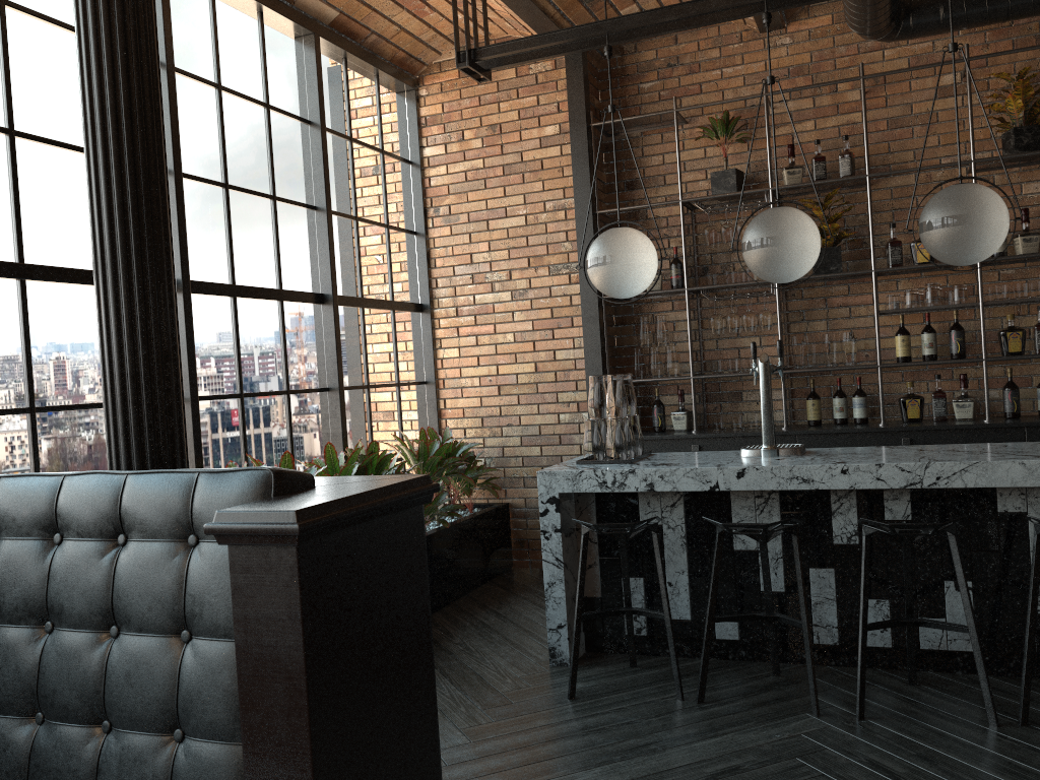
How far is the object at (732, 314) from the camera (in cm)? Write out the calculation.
Endpoints: (733, 293), (731, 335)
Physical span ≈ 27.5 cm
Span in the image = sqrt((733 - 731)^2 + (335 - 293)^2) = 42 px
Focal length ≈ 900 px
Depth = focal length * physical span / span in the image = 900 * 27.5 / 42 = 589.3 cm
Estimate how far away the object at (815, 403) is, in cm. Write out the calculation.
Endpoints: (812, 379), (814, 426)
Physical span ≈ 30.1 cm
Span in the image = sqrt((814 - 812)^2 + (426 - 379)^2) = 47 px
Depth = focal length * physical span / span in the image = 900 * 30.1 / 47 = 576.4 cm
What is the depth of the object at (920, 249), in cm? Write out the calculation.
Endpoints: (914, 239), (930, 262)
Physical span ≈ 17.3 cm
Span in the image = sqrt((930 - 914)^2 + (262 - 239)^2) = 28 px
Depth = focal length * physical span / span in the image = 900 * 17.3 / 28 = 556.1 cm
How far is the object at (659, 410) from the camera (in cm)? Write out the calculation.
Endpoints: (656, 388), (659, 433)
Physical span ≈ 30.1 cm
Span in the image = sqrt((659 - 656)^2 + (433 - 388)^2) = 45 px
Depth = focal length * physical span / span in the image = 900 * 30.1 / 45 = 602.0 cm
